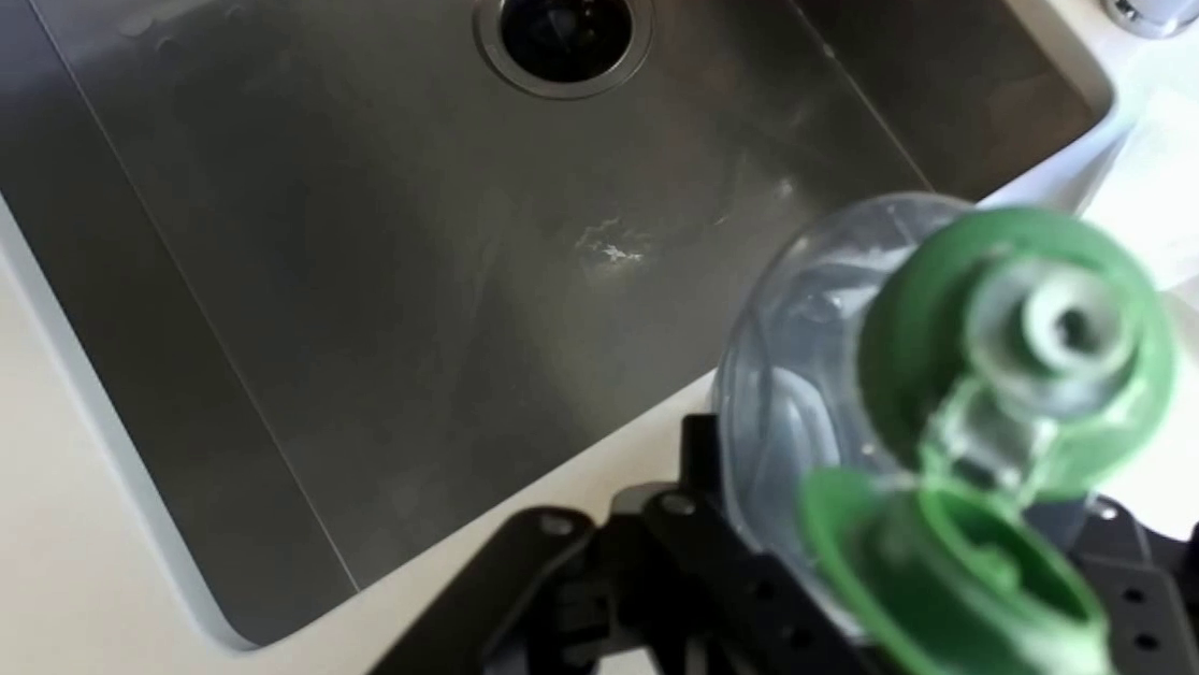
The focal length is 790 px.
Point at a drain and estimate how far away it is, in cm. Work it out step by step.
Location: (565, 39)
Edges: (480, 45), (648, 45)
Span in the image = 648 - 480 = 168 px
Physical span ≈ 11.1 cm
Distance = focal length · physical span / span in the image = 790 · 11.1 / 168 = 52.2 cm
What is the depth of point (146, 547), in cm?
27.6
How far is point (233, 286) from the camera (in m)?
0.47
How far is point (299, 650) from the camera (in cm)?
27.2
